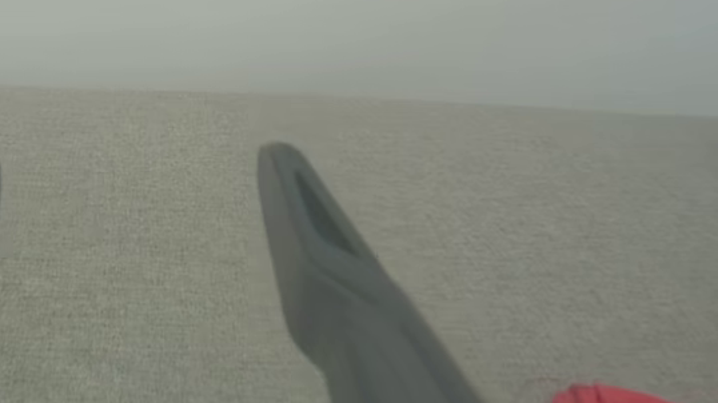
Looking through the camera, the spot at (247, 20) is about 57.7 cm away.
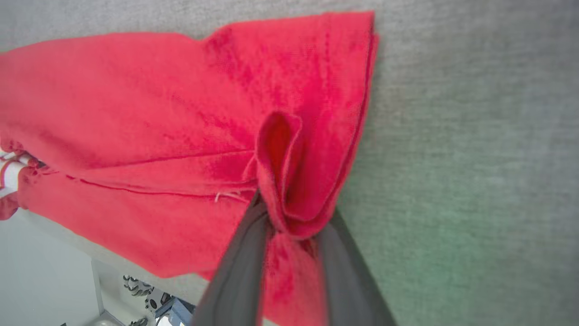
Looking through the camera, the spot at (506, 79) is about 6.5 cm away.
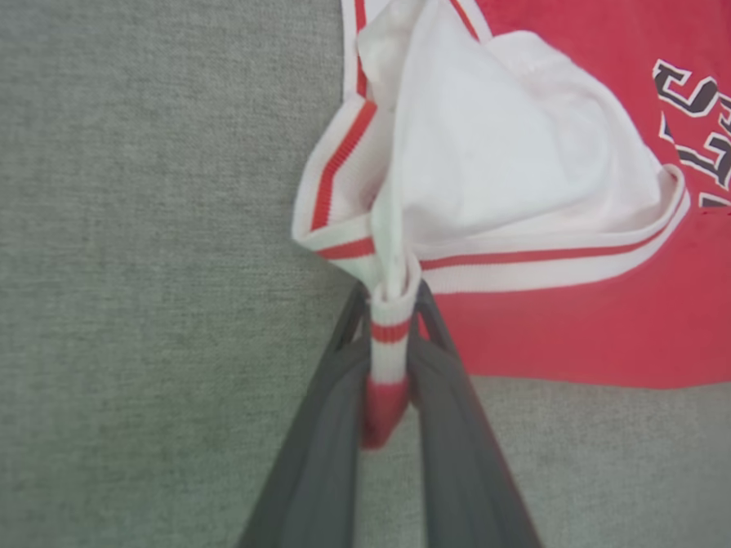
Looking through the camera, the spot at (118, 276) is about 11.7 cm away.
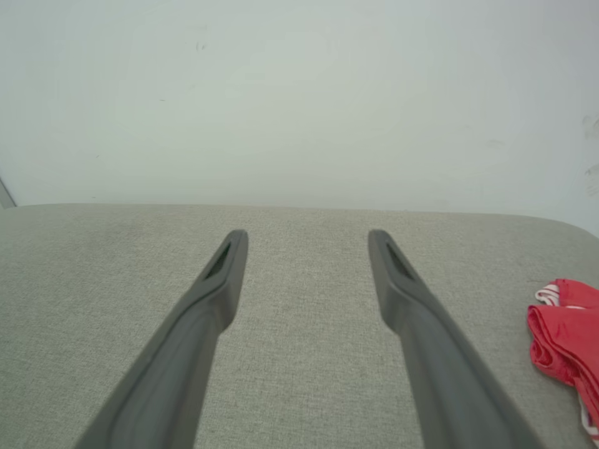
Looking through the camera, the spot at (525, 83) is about 50.4 cm away.
